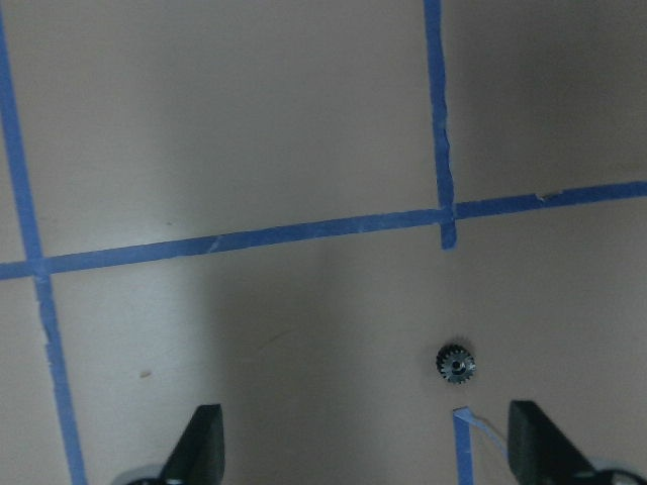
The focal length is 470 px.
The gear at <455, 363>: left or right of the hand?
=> Right
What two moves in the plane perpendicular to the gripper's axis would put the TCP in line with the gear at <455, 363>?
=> 66 millimetres to the right, 30 millimetres down
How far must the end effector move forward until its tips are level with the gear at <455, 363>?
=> 127 millimetres
